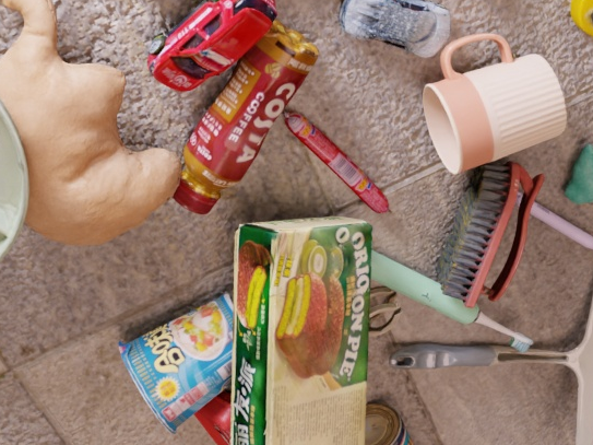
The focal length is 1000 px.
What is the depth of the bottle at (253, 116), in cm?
85.2
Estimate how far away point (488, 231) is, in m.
0.940
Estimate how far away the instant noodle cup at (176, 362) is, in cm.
93.0
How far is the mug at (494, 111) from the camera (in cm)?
89.8
